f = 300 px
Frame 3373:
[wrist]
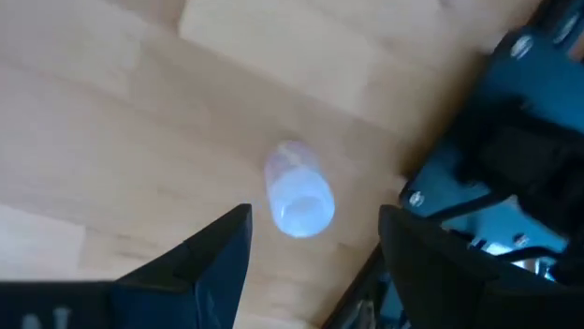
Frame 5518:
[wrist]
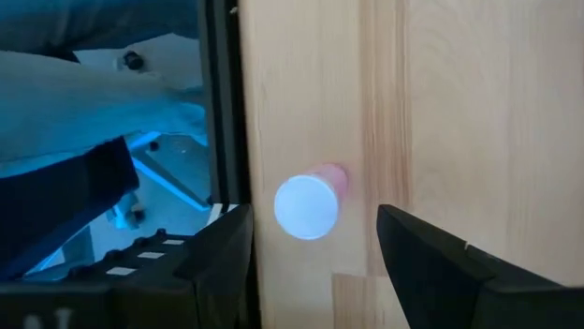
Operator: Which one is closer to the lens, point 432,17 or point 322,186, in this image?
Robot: Point 322,186
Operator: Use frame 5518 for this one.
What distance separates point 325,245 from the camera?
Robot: 18.7 centimeters
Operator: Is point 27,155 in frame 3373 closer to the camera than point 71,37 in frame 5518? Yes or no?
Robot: Yes
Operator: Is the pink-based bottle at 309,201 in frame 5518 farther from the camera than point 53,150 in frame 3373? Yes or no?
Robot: No
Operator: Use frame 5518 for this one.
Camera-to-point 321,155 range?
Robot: 18.0 centimeters
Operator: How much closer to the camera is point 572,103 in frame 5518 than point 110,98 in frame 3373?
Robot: 3.8 centimeters
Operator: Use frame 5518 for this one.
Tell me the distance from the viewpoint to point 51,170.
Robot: 53.8 centimeters
